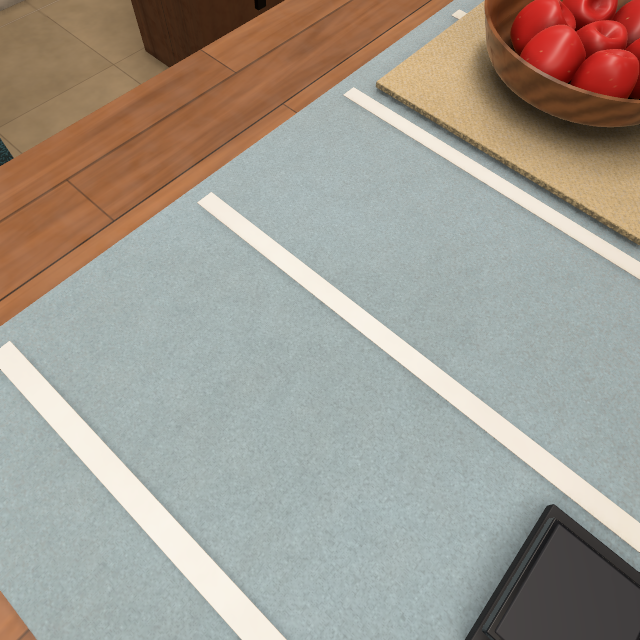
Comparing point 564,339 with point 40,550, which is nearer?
point 40,550

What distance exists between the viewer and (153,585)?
0.507m

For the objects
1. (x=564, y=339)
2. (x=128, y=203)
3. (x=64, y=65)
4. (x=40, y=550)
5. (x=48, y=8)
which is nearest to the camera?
(x=40, y=550)

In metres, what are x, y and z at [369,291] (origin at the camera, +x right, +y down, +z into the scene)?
(0.071, -0.041, 0.687)

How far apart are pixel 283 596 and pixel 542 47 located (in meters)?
0.884

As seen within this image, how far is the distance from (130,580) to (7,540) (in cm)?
14.3

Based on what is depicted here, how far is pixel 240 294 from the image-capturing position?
2.214ft

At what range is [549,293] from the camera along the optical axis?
0.699 meters

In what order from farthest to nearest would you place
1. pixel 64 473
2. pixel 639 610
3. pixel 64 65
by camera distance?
pixel 64 65 → pixel 64 473 → pixel 639 610

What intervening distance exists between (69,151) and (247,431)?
0.565m

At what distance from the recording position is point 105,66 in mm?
2030

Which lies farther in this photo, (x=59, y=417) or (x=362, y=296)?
(x=362, y=296)

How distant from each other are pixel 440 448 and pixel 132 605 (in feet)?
1.241

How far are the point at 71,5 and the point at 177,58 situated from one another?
733 mm

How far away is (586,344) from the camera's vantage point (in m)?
0.663

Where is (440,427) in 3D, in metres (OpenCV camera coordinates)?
(0.150, 0.134, 0.599)

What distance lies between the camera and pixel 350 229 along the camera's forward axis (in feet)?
2.416

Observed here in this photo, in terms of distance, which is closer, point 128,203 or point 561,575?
point 561,575

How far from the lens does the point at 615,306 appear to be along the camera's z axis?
2.275ft

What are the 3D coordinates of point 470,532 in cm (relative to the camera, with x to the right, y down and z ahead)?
(17.0, 24.0, 54.5)

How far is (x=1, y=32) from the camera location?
2103mm

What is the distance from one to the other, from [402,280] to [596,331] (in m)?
0.278

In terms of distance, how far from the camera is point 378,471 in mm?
571
